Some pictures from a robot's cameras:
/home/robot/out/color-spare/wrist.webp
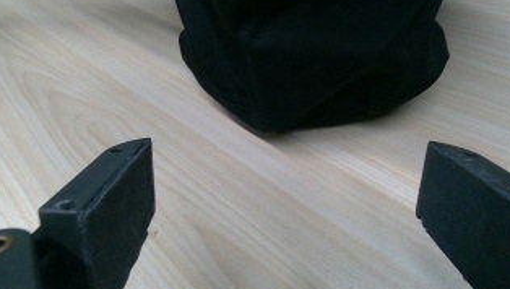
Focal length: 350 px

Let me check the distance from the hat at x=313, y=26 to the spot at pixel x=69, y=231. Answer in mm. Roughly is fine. I get 121 mm.
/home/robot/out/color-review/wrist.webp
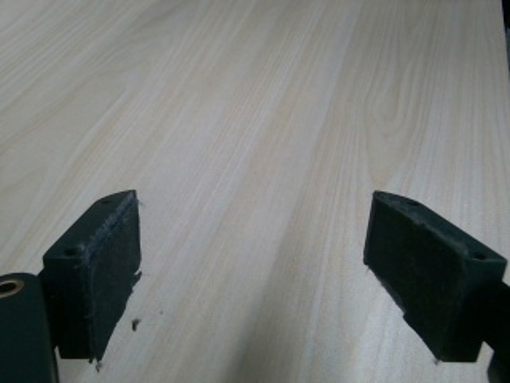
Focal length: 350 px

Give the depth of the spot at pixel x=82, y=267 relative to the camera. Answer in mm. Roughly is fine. Its depth is about 63 mm.
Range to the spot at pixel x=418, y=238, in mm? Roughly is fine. 83 mm, roughly.
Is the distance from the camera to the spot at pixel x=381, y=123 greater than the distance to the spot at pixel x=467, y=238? yep
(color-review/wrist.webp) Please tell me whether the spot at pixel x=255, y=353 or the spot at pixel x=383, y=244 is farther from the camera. The spot at pixel x=255, y=353, by depth.
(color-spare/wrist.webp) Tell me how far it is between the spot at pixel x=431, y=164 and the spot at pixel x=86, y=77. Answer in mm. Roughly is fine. It's about 232 mm.
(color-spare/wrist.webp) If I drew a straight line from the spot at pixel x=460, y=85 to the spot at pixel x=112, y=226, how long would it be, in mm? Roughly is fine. ~210 mm
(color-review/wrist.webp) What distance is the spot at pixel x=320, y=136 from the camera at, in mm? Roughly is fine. Maybe 202 mm.
